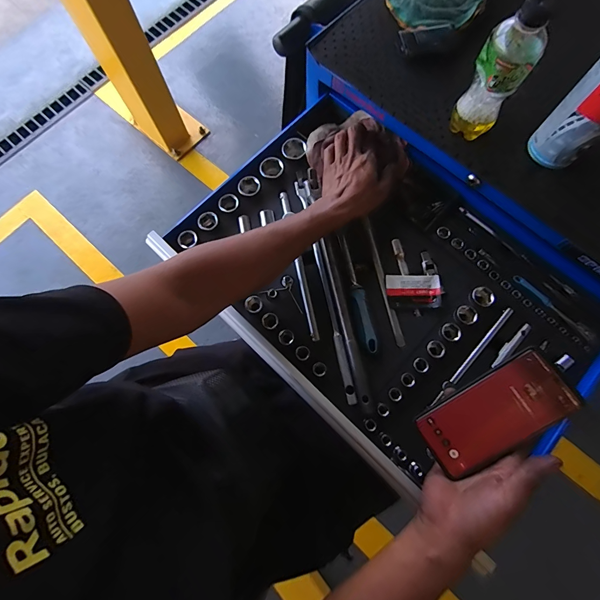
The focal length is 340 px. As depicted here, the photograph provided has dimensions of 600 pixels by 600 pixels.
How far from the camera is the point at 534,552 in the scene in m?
1.431

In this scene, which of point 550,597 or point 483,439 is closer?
point 483,439

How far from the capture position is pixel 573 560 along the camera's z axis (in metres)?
1.289

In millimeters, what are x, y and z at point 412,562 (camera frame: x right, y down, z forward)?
(118, 271, 373)

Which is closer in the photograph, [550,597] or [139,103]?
[550,597]

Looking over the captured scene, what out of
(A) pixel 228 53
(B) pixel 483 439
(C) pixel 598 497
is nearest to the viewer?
(B) pixel 483 439

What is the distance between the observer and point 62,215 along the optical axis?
1543mm

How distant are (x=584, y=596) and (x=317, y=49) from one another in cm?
180.7

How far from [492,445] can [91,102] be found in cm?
215.0

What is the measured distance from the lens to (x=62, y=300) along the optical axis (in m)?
0.274

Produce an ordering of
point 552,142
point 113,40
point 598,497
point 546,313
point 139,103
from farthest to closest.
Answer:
point 139,103 → point 113,40 → point 598,497 → point 546,313 → point 552,142

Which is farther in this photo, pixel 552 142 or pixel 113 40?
pixel 113 40

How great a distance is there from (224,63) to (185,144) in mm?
555

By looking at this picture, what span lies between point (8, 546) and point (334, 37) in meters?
0.690

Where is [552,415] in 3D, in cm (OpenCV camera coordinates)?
(27.2, 12.3, 37.6)

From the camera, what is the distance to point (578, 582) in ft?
4.071

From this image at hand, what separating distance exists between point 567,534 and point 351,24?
1803 millimetres

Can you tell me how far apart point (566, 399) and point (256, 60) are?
2.066 meters

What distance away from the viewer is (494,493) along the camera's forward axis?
1.163 feet

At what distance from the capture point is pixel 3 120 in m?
1.710

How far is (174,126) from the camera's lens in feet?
5.304

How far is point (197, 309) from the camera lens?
368 millimetres

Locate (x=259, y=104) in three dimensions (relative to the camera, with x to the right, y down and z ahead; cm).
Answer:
(-20.7, -102.3, 173.7)
